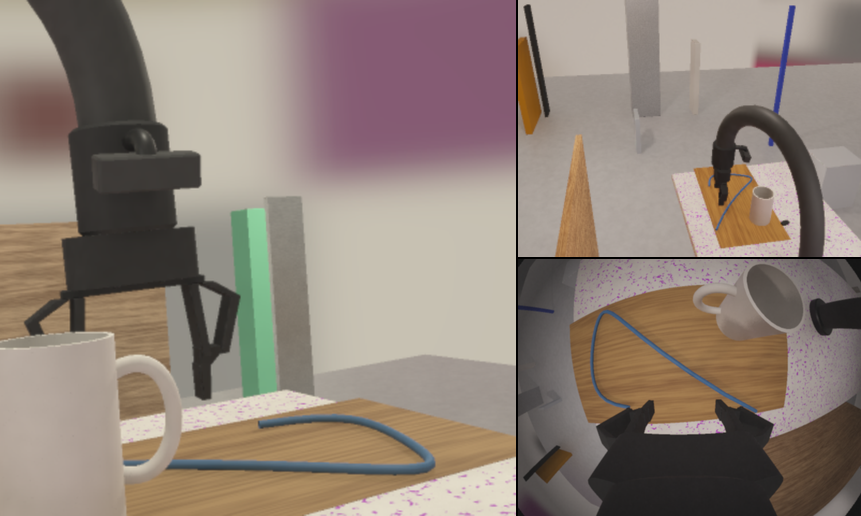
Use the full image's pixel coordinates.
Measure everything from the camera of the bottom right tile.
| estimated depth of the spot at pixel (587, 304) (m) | 0.155 |
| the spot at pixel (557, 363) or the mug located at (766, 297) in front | mug located at (766, 297) |
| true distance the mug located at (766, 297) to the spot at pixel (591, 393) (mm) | 331 |
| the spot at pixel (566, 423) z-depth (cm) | 131.1 |
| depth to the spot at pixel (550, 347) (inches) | 38.9 |
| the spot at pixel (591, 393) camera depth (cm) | 20.2 |
